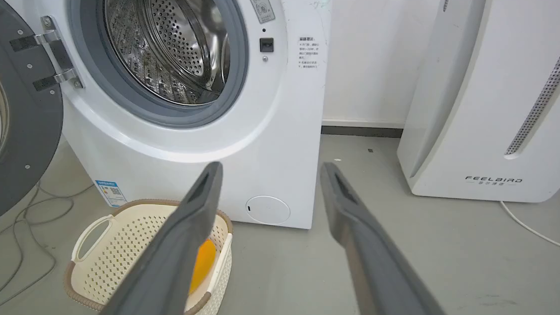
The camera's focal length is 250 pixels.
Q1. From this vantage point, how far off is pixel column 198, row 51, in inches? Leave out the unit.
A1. 30.7

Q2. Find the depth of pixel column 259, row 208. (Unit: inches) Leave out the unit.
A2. 24.5

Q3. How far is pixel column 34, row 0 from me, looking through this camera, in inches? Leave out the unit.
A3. 15.5

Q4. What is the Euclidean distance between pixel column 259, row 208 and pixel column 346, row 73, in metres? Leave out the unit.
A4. 0.575

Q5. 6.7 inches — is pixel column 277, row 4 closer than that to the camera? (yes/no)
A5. no

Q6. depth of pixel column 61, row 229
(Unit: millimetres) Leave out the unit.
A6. 697

